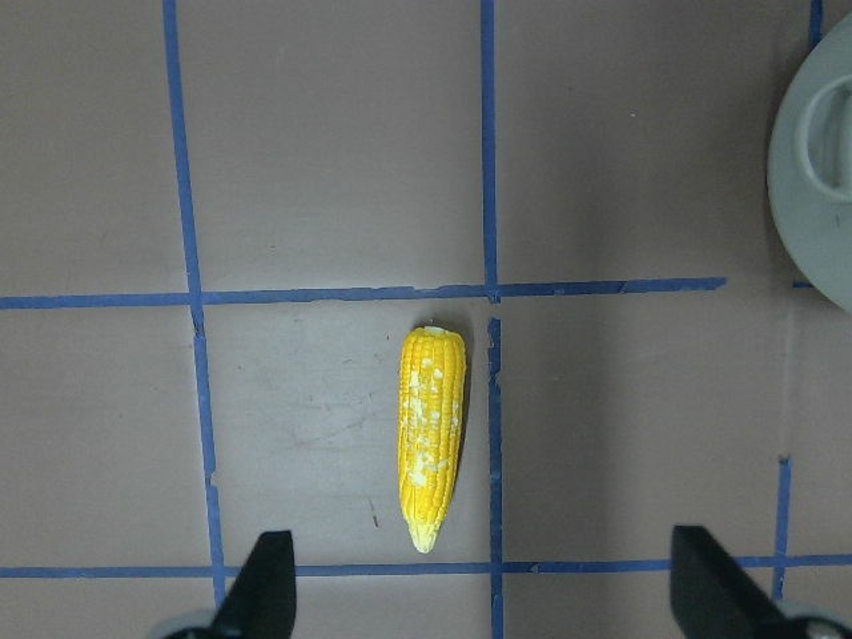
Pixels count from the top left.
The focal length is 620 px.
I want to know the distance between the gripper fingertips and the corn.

29.2 cm

